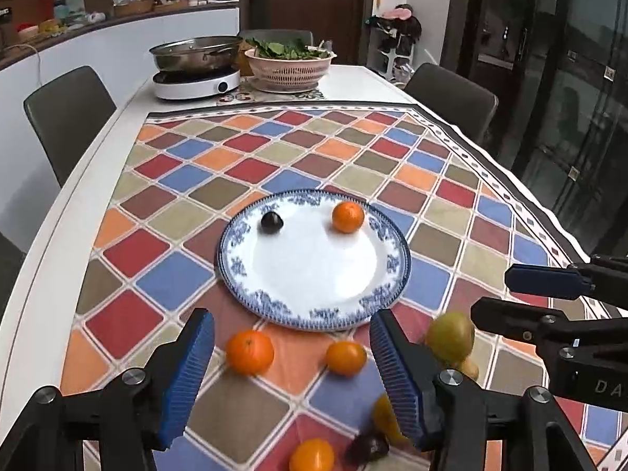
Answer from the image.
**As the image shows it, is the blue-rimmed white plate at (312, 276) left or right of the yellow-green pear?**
left

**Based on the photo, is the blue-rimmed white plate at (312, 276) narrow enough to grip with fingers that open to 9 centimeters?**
no

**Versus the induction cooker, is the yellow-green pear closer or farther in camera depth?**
closer

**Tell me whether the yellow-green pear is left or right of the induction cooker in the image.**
right

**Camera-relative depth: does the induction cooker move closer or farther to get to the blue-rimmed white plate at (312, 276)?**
closer

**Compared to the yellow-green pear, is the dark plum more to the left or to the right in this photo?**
left

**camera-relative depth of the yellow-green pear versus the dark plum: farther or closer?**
closer

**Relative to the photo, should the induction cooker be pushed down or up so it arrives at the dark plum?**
down

